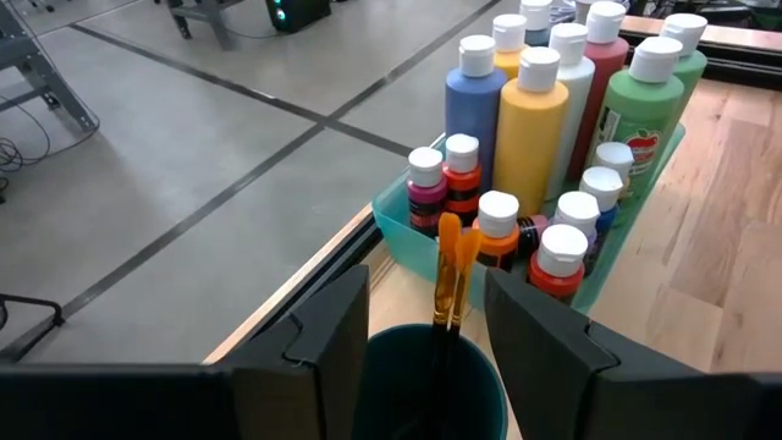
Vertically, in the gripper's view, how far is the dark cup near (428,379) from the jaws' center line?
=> It's 9.9 cm down.
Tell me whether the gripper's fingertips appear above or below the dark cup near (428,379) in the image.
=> The gripper's fingertips appear above the dark cup near (428,379) in the image.
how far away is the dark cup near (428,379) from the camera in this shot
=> Close to 21.7 cm.
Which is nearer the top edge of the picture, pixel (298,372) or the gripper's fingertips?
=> The gripper's fingertips are closer to the top edge than pixel (298,372).
